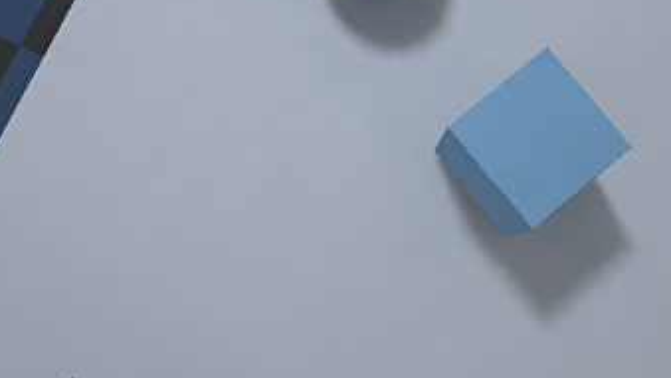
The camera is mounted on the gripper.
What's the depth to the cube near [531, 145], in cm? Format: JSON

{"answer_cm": 18}

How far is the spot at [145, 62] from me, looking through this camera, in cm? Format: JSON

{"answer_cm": 22}

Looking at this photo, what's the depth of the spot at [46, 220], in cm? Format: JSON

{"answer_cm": 22}

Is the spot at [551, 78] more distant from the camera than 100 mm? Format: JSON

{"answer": true}

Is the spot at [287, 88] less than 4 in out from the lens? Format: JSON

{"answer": false}

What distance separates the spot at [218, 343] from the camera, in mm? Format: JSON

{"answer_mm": 214}

